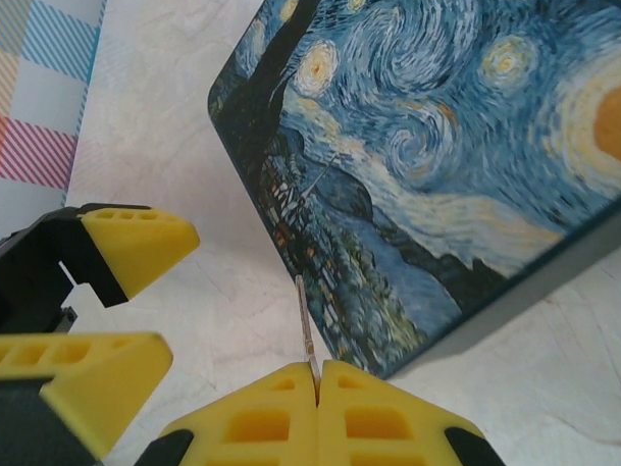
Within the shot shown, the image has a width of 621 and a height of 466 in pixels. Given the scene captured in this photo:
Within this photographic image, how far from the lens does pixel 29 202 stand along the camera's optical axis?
2.002 feet

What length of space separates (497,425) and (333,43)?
174mm

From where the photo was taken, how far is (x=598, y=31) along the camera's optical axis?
0.099 meters

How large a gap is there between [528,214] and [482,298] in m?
0.025

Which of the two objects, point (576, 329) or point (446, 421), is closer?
point (446, 421)

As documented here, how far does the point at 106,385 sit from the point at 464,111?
0.462 feet

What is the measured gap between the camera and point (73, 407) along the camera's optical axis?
120mm

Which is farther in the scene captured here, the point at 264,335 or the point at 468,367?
the point at 264,335

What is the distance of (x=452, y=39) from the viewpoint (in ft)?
0.411

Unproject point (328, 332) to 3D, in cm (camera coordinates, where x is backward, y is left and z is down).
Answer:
(-14.4, -0.7, 3.6)

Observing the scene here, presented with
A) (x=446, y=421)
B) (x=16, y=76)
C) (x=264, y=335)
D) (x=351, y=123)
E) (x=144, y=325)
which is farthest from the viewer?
(x=16, y=76)

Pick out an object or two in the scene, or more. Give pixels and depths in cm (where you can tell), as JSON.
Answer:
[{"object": "Starry Night tin", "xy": [449, 142], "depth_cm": 12.2}, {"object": "key", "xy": [307, 334]}]

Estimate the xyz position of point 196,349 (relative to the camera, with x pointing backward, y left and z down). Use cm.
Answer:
(-32.2, 9.2, 9.4)

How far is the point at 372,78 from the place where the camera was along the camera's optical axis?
5.70 inches

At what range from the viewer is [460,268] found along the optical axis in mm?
115

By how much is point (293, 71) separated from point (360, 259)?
0.090 metres

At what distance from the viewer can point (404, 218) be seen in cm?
13.0

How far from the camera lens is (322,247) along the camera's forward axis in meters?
0.151
